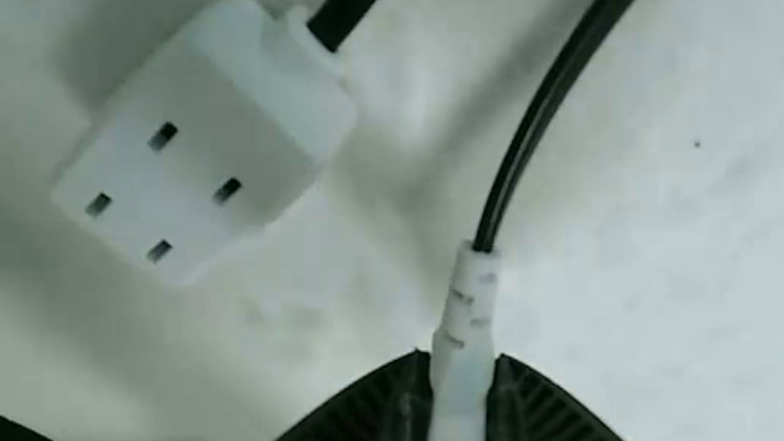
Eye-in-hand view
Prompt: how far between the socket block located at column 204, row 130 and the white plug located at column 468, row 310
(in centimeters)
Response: 5.0 cm

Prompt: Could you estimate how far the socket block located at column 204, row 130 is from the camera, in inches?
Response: 4.0 in

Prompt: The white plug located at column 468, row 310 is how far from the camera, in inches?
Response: 4.6 in

